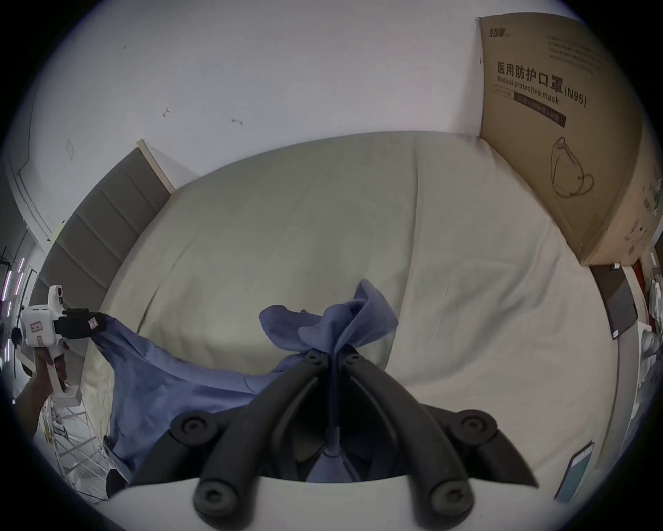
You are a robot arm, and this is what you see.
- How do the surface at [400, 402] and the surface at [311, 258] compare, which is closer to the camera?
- Looking at the surface at [400, 402] and the surface at [311, 258], what sits nearer the lens is the surface at [400, 402].
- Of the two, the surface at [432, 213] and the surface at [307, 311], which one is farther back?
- Given the surface at [432, 213] and the surface at [307, 311], the farther one from the lens is the surface at [432, 213].
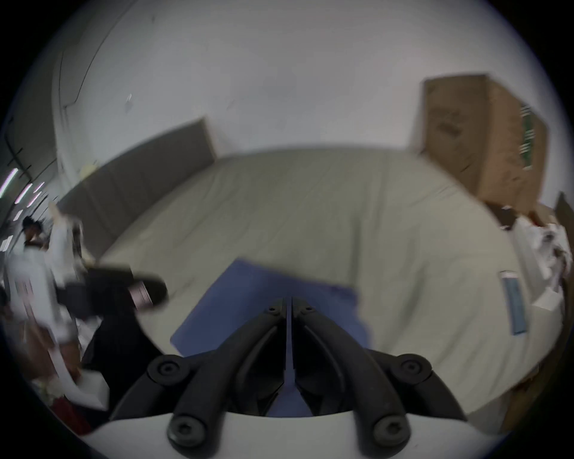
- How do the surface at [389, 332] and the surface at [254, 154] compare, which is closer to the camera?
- Looking at the surface at [389, 332] and the surface at [254, 154], what sits nearer the lens is the surface at [389, 332].
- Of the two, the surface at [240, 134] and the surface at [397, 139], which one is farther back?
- Given the surface at [240, 134] and the surface at [397, 139], the farther one from the lens is the surface at [240, 134].
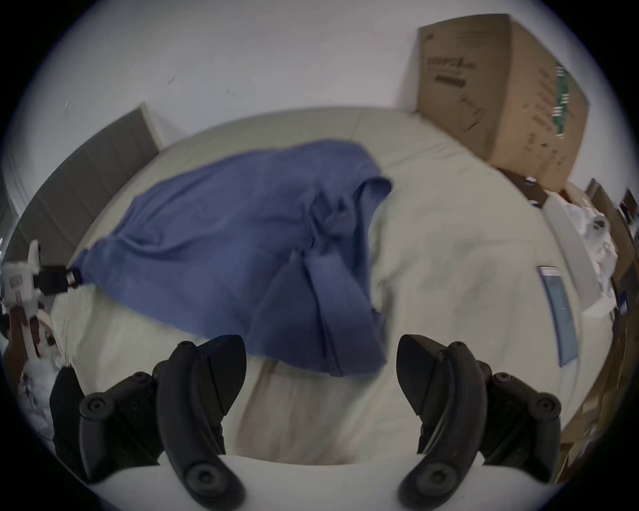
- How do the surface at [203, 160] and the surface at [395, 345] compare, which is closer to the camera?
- Looking at the surface at [203, 160] and the surface at [395, 345], what sits nearer the lens is the surface at [395, 345].
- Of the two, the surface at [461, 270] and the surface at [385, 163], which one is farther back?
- Given the surface at [461, 270] and the surface at [385, 163], the farther one from the lens is the surface at [385, 163].
